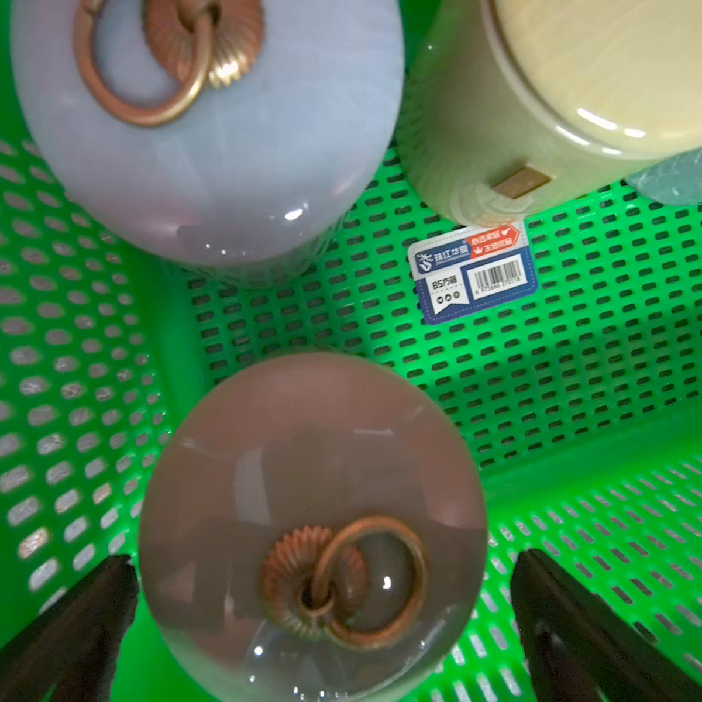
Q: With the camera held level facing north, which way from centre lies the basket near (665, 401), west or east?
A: east
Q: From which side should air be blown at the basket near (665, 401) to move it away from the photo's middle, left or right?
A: left
